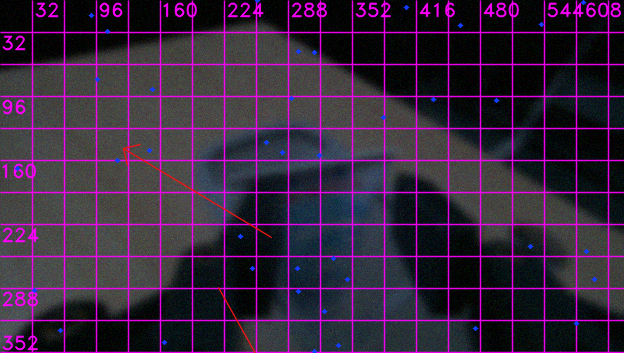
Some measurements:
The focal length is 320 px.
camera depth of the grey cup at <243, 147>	17.6 cm
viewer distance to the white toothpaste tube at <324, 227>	11.2 cm
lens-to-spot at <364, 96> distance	44.0 cm
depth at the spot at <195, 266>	6.2 cm
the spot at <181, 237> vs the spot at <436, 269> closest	the spot at <436, 269>
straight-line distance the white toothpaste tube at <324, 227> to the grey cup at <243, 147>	8.3 cm
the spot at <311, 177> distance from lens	10.1 cm
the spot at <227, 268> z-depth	6.2 cm
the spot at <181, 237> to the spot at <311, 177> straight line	19.2 cm
